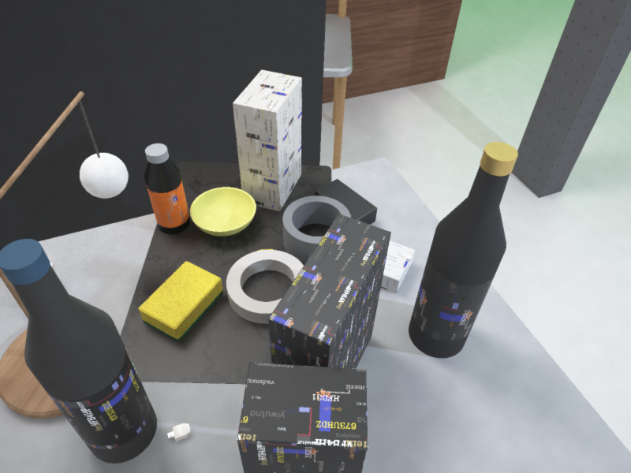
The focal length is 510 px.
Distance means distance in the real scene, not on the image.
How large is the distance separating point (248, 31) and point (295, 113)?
341 mm

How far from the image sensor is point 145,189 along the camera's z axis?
118.5 cm

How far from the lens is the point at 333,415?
1.368 ft

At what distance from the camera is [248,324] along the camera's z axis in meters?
0.685

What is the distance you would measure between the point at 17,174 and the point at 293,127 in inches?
16.14

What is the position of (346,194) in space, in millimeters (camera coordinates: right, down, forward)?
(51, -69, 827)

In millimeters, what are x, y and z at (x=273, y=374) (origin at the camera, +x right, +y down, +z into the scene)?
(-37, 120, 441)

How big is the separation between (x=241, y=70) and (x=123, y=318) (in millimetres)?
613

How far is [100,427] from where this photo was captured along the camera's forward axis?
1.615 feet

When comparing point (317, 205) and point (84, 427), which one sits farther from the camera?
point (317, 205)

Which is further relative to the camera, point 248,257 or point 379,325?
point 248,257

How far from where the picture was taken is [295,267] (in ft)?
2.379

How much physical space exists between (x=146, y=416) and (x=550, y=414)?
1.537 ft

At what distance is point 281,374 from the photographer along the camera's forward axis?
0.442m

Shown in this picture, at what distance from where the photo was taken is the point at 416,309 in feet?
2.100

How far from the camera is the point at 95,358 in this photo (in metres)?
0.431

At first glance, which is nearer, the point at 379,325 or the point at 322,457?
the point at 322,457
